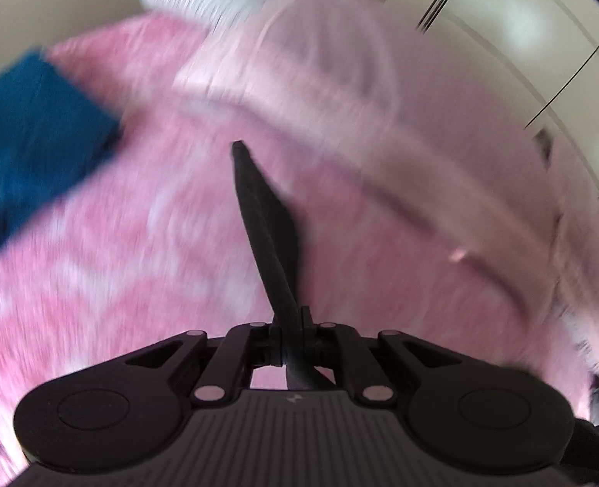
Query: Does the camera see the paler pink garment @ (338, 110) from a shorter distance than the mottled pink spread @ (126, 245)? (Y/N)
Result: N
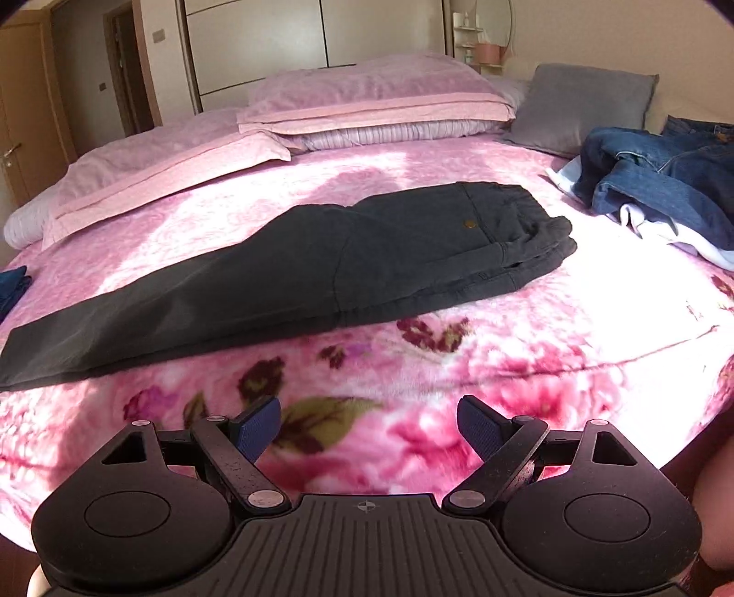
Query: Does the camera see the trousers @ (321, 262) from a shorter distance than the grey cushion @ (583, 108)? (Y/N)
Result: Y
